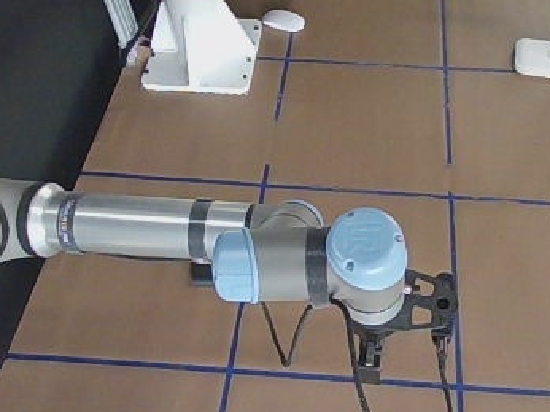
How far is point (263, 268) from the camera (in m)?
0.57
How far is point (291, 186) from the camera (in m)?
1.25
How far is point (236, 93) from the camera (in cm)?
140.7
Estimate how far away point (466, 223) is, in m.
1.20
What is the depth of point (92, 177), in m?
1.26
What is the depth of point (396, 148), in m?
1.31
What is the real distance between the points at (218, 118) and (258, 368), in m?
0.61
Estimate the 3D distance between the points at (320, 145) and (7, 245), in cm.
73.0
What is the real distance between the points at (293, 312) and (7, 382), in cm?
50.4
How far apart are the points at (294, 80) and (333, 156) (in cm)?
26.2
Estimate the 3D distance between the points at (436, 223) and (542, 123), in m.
0.39
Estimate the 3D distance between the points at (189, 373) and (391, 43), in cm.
95.4
